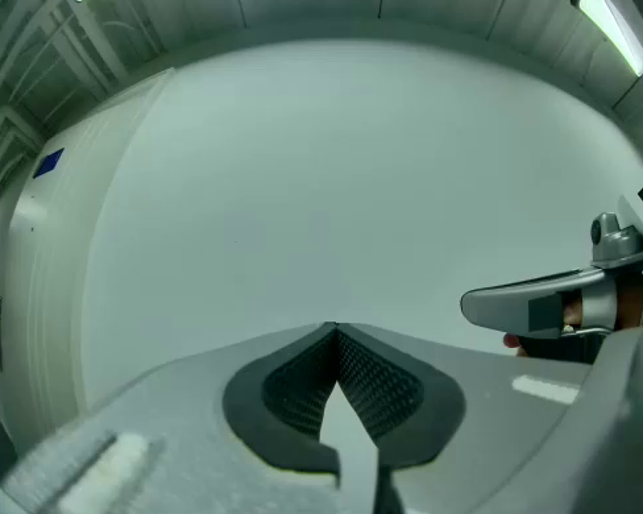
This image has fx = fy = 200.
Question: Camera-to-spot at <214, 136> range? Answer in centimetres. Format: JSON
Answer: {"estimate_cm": 37.2}

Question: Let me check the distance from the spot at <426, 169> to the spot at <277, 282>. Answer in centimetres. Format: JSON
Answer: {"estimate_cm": 35.3}

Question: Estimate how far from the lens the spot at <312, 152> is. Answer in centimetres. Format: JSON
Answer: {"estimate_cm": 35.4}

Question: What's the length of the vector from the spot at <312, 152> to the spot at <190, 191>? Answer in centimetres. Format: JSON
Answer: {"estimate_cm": 25.6}

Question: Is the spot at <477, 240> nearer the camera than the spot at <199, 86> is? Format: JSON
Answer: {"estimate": true}

